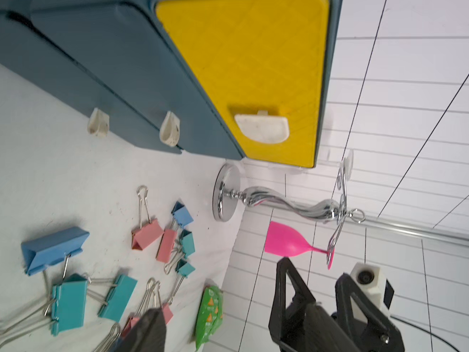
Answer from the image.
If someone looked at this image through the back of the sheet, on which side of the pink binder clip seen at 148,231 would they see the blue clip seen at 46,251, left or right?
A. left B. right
B.
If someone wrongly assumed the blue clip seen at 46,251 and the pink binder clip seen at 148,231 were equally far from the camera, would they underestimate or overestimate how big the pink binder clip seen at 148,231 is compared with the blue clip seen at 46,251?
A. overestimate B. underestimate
B.
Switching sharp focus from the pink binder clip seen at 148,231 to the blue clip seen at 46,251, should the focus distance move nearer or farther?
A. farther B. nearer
B.
